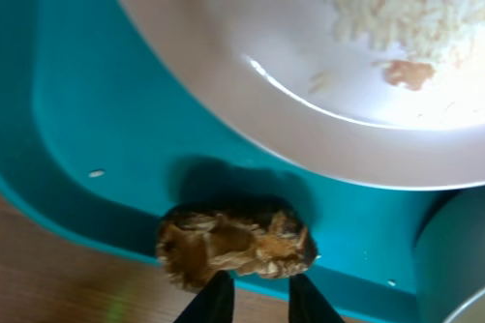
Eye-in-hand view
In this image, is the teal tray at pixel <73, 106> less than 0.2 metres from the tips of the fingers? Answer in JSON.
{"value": true}
